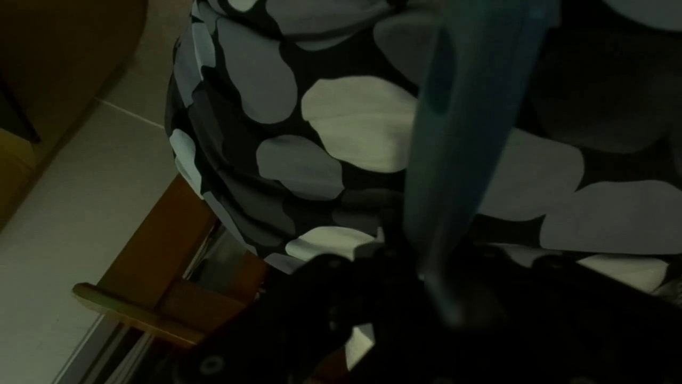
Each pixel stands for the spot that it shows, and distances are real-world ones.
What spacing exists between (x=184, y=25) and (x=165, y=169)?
0.532 m

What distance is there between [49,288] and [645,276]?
1.459m

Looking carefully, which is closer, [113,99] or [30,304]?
[30,304]

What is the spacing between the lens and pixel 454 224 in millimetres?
127

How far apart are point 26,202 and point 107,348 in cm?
53.7

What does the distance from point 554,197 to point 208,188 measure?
37.5cm

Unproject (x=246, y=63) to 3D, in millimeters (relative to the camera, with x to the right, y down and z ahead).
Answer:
(-69, -93, 279)

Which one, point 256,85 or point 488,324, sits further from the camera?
point 256,85

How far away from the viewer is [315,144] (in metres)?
0.311

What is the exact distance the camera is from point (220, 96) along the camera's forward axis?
354 mm

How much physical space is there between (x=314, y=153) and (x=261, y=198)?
0.102 metres

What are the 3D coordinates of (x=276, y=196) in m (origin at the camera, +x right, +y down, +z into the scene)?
(-0.066, 0.003, 0.387)

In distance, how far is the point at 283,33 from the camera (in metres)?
0.247

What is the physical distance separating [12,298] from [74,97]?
61.8 centimetres

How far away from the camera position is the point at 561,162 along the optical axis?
238mm

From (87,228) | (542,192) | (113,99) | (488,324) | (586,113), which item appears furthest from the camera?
(113,99)

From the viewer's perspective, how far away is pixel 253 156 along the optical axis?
0.364m

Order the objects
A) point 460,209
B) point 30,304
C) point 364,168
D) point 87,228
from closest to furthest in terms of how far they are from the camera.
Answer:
1. point 460,209
2. point 364,168
3. point 30,304
4. point 87,228

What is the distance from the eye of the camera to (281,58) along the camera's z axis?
0.826 ft

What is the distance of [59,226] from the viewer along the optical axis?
127.4 centimetres

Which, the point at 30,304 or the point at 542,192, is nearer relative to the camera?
the point at 542,192

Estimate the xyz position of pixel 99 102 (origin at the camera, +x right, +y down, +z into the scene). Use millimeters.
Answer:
(-944, -352, 1518)

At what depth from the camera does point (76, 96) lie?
3.648ft
